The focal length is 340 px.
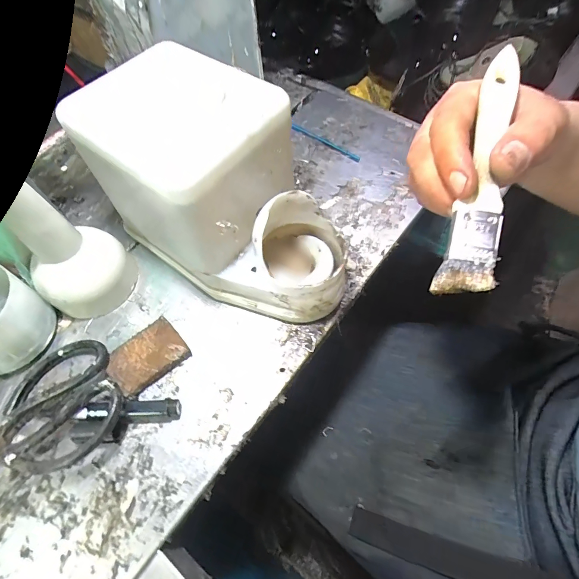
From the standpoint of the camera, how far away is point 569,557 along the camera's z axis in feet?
1.02

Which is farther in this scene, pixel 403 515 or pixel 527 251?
pixel 527 251

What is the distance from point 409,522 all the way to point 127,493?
306 mm

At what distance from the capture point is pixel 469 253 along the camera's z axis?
17.9cm

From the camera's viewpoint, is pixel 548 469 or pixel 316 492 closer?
pixel 548 469

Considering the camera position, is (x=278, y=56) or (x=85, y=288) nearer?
(x=85, y=288)

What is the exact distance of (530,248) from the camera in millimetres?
1132

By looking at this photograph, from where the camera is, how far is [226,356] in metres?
0.33

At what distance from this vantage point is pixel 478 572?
0.33 metres

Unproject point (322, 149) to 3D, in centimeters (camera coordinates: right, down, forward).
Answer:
(4.5, -19.5, 47.8)

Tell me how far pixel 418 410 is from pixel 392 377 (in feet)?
0.21

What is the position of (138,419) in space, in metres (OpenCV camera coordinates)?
(-0.135, 0.117, 0.302)

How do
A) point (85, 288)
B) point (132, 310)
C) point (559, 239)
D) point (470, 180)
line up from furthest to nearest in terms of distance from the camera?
point (559, 239) > point (132, 310) > point (85, 288) > point (470, 180)

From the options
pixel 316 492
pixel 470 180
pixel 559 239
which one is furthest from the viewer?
pixel 559 239

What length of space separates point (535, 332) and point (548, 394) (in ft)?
0.35

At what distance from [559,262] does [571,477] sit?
3.526ft

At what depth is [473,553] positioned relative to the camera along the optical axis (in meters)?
0.34

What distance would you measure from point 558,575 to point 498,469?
0.296ft

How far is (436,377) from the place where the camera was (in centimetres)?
48.8

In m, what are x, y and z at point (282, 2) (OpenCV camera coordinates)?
(-0.012, -0.498, 0.599)

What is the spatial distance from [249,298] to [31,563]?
268 mm

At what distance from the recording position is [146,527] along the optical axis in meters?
0.27

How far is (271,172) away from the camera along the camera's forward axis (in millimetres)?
306
